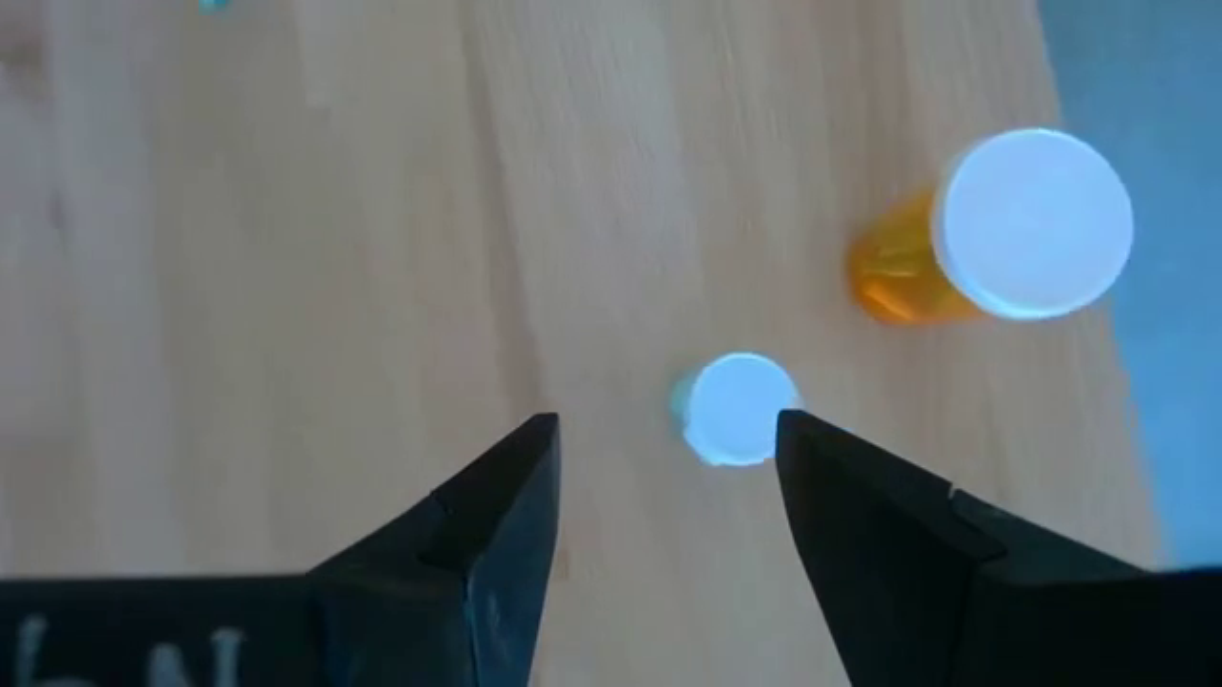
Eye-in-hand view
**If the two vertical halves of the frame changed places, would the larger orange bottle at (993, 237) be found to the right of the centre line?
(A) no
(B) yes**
A

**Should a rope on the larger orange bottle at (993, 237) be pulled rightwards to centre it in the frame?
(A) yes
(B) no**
B

